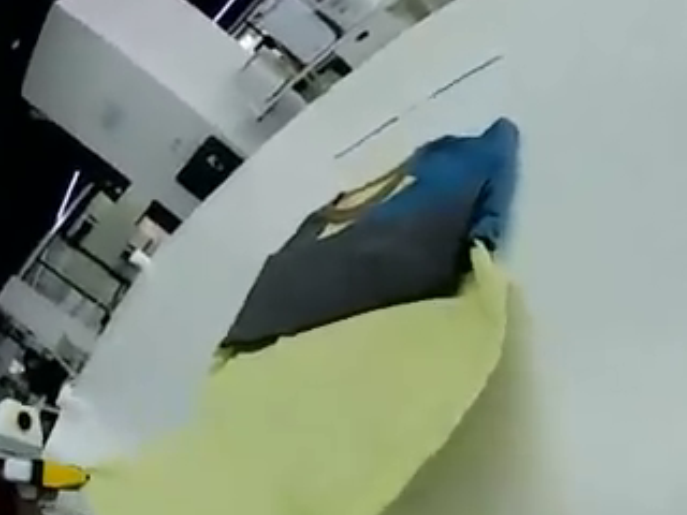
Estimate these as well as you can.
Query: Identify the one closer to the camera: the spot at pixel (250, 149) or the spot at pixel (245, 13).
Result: spot at pixel (250, 149)
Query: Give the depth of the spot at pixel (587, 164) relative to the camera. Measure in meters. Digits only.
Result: 0.27
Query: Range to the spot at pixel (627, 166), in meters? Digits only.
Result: 0.24
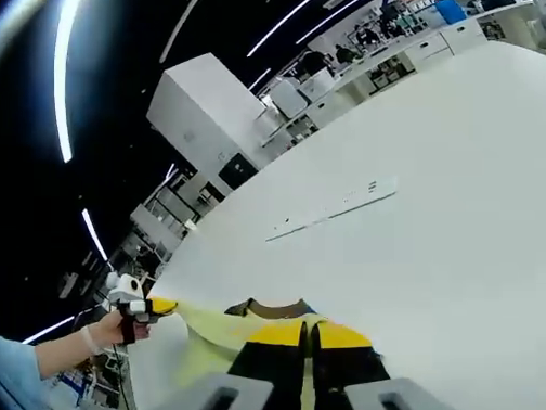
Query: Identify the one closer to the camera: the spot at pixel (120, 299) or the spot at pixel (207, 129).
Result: spot at pixel (120, 299)
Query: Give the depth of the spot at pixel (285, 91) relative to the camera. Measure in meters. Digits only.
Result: 2.13
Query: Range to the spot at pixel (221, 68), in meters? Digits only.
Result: 2.94
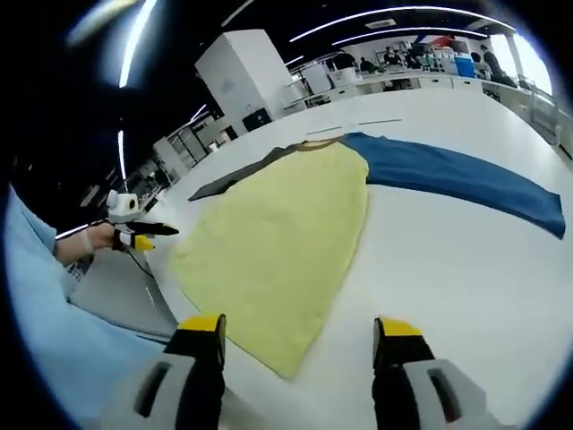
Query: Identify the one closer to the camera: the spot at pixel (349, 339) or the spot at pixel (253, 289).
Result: spot at pixel (349, 339)
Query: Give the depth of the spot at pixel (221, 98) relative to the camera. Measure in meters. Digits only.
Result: 2.49
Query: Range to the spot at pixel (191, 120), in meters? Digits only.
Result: 4.37
